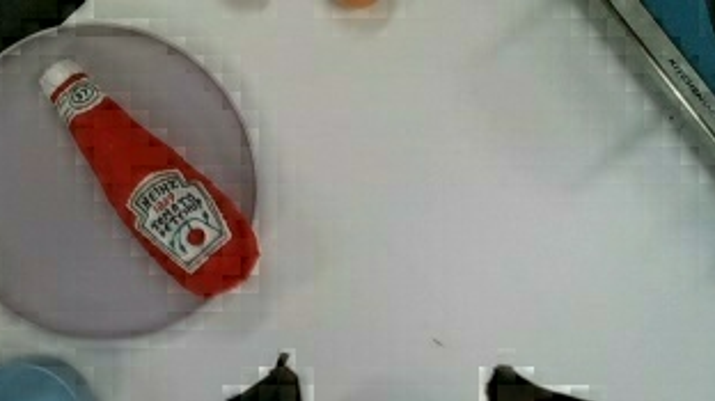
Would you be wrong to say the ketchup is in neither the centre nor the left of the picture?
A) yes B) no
A
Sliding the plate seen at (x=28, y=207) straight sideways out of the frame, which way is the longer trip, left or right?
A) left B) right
B
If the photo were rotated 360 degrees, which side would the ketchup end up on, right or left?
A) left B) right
A
